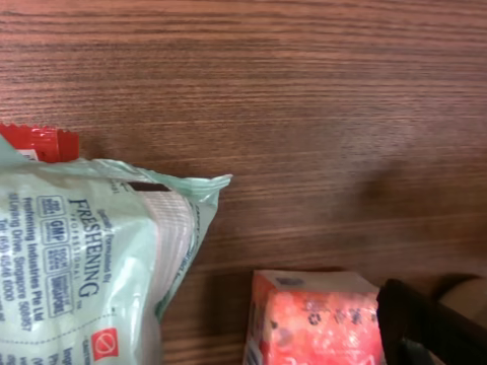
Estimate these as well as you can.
- Needed: the hand-frame displacement taking the fingertips to the packet at <61, 241>. No need to be exact. Tell me briefly.
- Travel 3 cm left, 3 cm up and 2 cm back.
